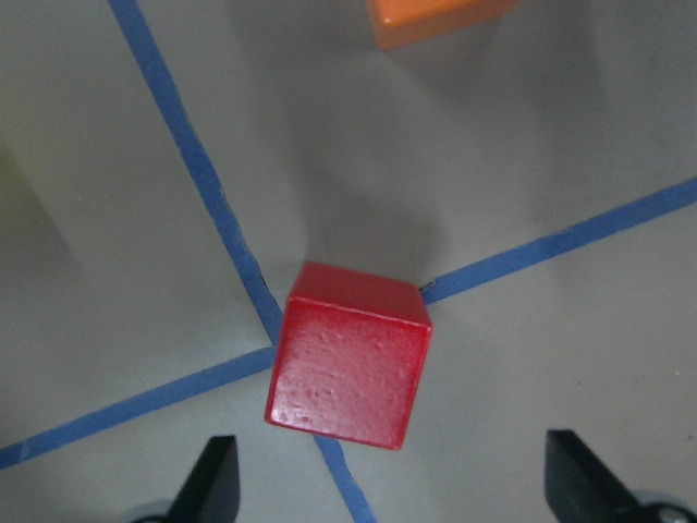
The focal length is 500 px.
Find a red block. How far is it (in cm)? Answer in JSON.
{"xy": [356, 327], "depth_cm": 16.8}
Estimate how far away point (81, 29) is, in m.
0.191
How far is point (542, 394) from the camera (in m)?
0.223
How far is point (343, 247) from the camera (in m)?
0.210
